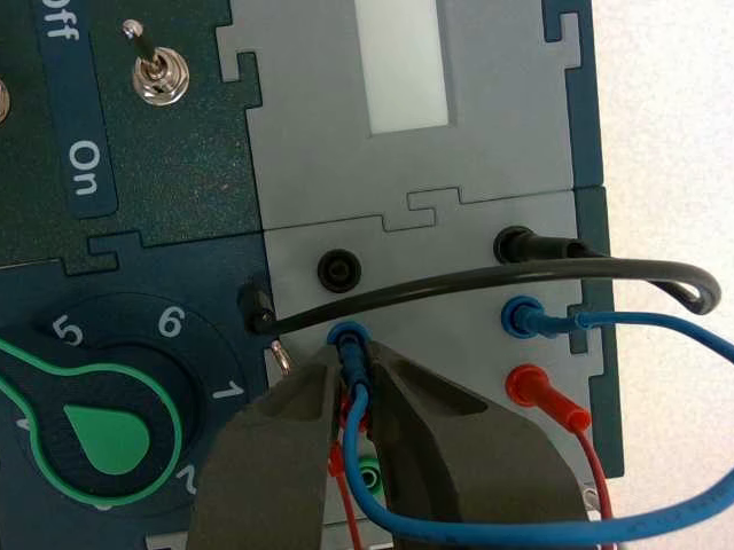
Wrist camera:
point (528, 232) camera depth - 155 millimetres
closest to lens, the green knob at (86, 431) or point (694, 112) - The green knob at (86, 431)
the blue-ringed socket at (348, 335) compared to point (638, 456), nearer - The blue-ringed socket at (348, 335)
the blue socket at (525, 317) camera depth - 154 millimetres
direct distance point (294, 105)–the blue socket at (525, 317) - 96 millimetres
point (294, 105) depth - 145 millimetres
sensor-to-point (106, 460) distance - 127 millimetres
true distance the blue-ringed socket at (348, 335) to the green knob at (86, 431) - 79 millimetres
